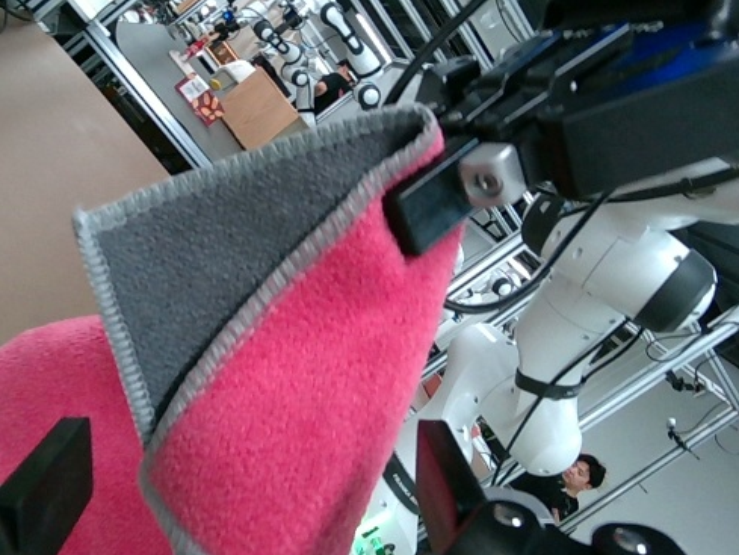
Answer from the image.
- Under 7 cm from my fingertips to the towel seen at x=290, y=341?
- Yes
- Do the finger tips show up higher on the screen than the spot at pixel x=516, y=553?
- Yes
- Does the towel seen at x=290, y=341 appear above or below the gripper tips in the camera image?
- Above
